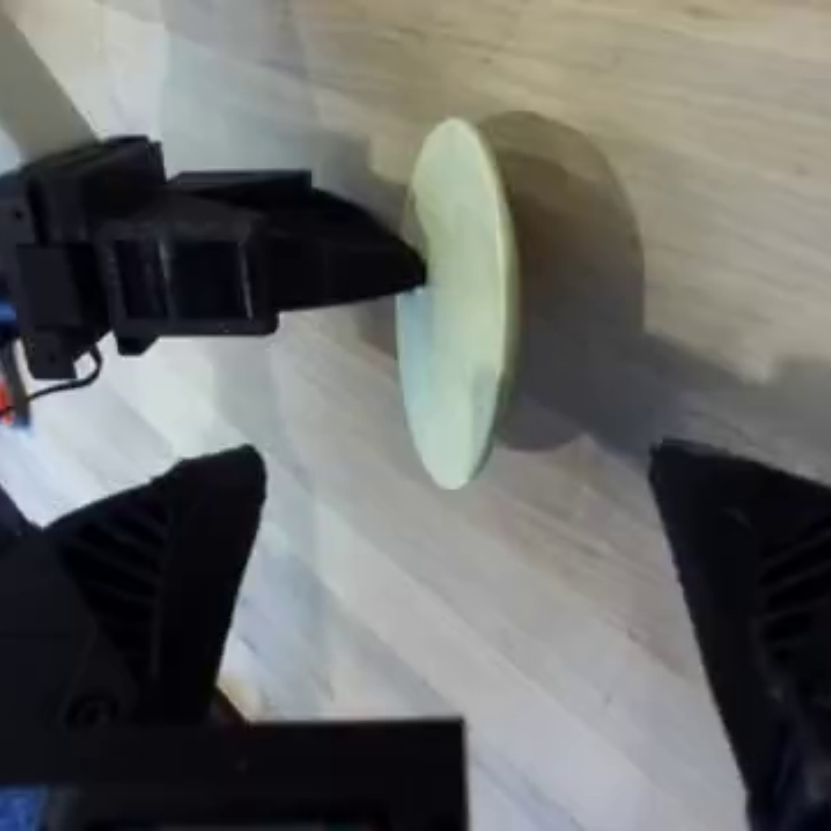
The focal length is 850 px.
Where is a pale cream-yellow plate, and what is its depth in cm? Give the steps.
Position in the image: (458, 312)
Edge pixels: (458, 121), (458, 488)
Size in the image = 488 - 121 = 367 px
Actual size: about 11.1 cm
Depth = focal length * actual size / size in the image = 850 * 11.1 / 367 = 25.7 cm
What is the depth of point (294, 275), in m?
0.278
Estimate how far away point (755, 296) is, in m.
0.225
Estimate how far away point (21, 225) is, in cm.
25.3
